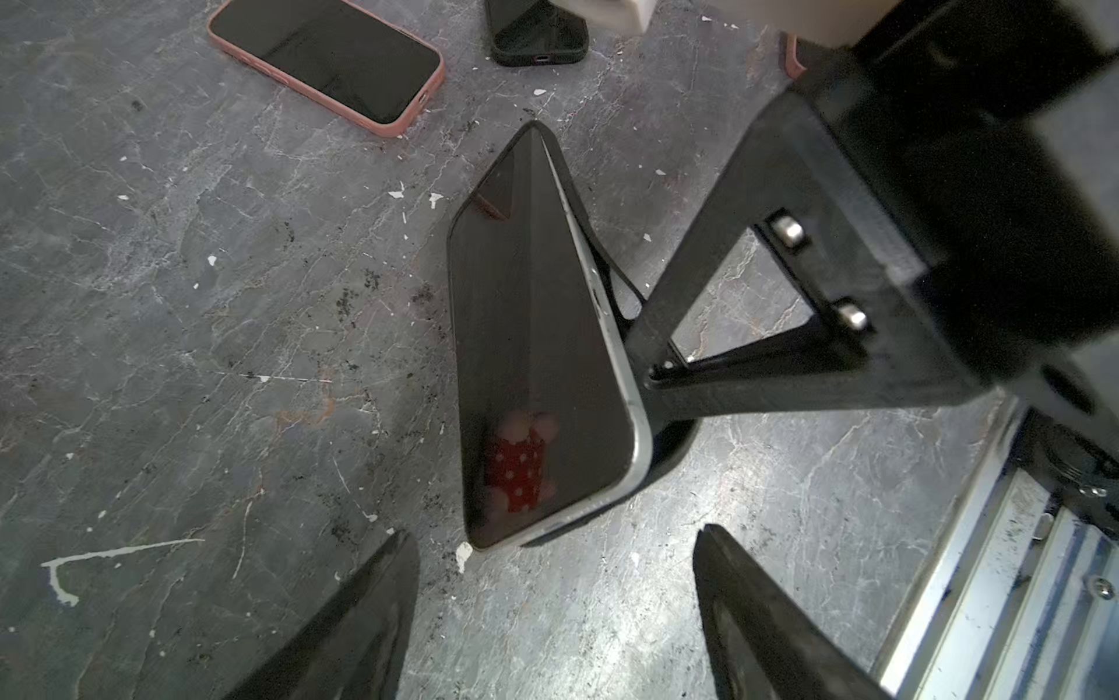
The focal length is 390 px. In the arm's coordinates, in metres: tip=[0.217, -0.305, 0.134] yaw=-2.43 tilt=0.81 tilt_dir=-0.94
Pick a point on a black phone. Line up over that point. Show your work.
Black phone: at (538, 35)
Going straight down, the gripper lands at: (552, 543)
Gap right in the image ≈ -0.005 m
Gap up in the image ≈ 0.313 m
Image right, in the arm's axes = (cos(yaw), sin(yaw)) = (cos(-2.43), sin(-2.43)) = (-0.757, -0.653)
Image up, in the arm's axes = (-sin(yaw), cos(yaw)) = (0.653, -0.757)
Move = gap right * image right + gap up * image up = -0.005 * (-0.757, -0.653) + 0.313 * (0.653, -0.757) = (0.208, -0.234) m
Target = tip + move = (0.217, -0.305) + (0.208, -0.234) = (0.425, -0.539) m
Length of the move = sqrt(0.208^2 + (-0.234)^2) = 0.313 m
Lined up before the move (within 0.02 m)? 0.313 >= 0.02, so no
